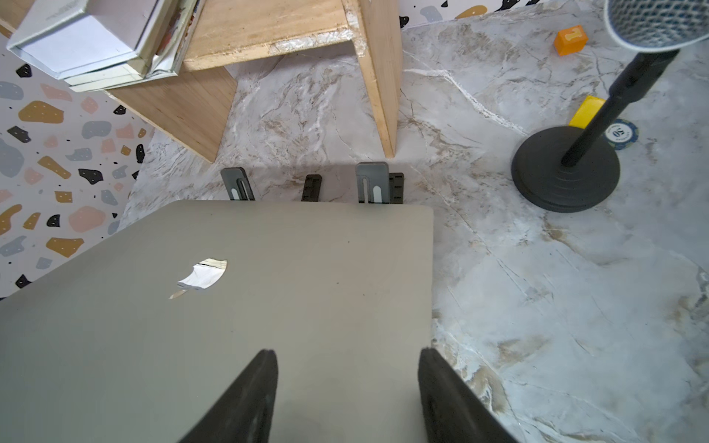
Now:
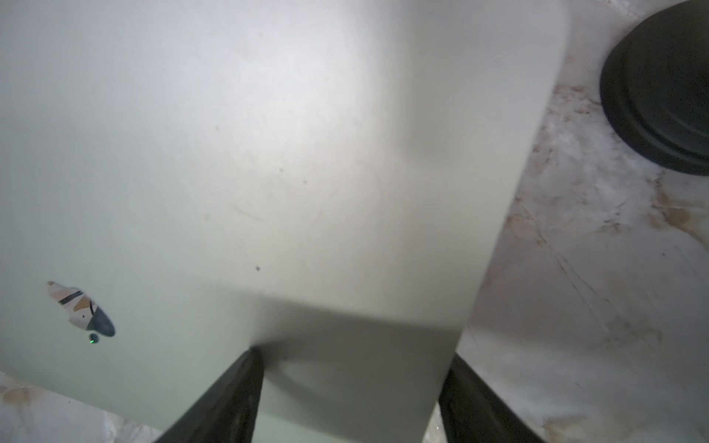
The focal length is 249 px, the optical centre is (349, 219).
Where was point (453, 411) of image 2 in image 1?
on the gripper
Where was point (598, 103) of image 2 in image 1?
[511, 180]
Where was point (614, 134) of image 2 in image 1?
[520, 195]
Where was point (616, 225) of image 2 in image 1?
[525, 241]
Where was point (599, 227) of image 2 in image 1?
[517, 243]
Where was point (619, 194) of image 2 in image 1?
[526, 225]
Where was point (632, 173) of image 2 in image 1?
[531, 214]
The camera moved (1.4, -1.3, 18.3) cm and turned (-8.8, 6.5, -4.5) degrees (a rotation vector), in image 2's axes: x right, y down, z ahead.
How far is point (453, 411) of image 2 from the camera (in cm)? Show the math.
In image 1: it moves with the camera, so can't triangulate
Depth by eye: about 8.0 cm
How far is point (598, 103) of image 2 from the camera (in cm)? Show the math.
In image 1: (511, 180)
Lens distortion: small, but non-square pixels can throw off triangulation
Depth by eye: about 17.8 cm
